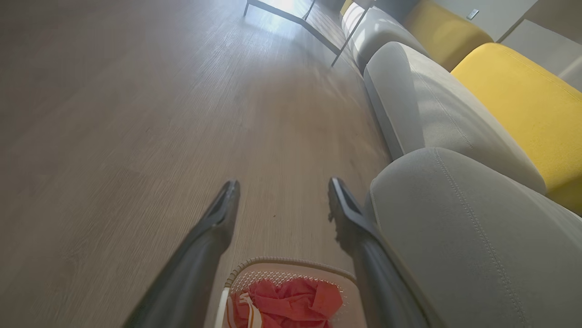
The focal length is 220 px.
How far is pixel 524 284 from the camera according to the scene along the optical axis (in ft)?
1.157

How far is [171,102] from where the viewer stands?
2.560 ft

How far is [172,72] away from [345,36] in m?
1.866

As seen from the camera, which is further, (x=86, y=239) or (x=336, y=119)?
(x=336, y=119)

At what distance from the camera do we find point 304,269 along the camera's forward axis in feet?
1.444

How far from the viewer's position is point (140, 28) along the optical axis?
98.9cm

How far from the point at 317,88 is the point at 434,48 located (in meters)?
1.451

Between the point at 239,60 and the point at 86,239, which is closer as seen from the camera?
the point at 86,239

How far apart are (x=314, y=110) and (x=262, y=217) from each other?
69.4cm

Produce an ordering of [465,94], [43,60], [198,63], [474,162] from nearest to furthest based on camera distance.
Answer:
[474,162]
[43,60]
[198,63]
[465,94]

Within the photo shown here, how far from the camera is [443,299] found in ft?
1.370

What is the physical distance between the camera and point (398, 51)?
4.510ft

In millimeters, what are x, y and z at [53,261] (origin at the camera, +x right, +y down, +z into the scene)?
(-432, 194, 385)

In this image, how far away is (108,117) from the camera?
0.640 metres

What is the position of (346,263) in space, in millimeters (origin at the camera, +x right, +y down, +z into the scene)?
(166, 310, 638)

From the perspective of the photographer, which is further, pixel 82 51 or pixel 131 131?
pixel 82 51

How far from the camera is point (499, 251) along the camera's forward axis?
39.2cm

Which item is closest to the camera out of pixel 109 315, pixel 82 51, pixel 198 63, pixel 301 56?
pixel 109 315

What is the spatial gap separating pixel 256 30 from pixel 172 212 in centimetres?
138.2

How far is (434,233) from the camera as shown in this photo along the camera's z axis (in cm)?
48.3

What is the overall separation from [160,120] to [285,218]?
1.659ft

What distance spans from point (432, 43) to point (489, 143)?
1671 millimetres

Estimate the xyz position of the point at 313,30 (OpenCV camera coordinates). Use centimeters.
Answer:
(18.1, -92.1, 162.0)
